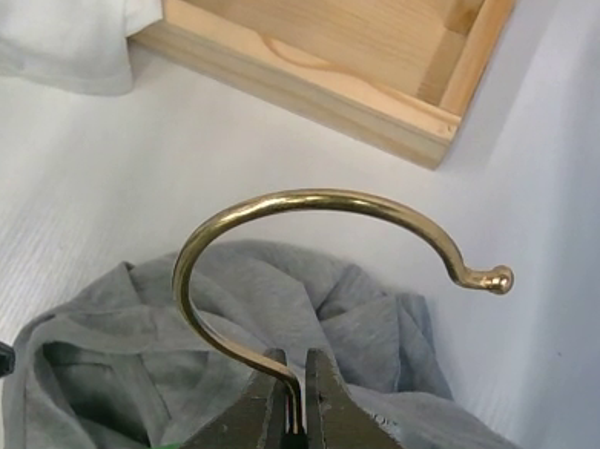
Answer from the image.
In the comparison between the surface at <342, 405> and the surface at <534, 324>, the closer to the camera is the surface at <342, 405>.
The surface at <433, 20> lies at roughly 0.41 m from the camera.
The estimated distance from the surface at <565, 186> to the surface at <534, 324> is 0.09 m.
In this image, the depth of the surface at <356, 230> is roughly 0.38 m.
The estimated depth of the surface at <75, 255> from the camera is 0.38 m.
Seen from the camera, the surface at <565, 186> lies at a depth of 0.39 m.
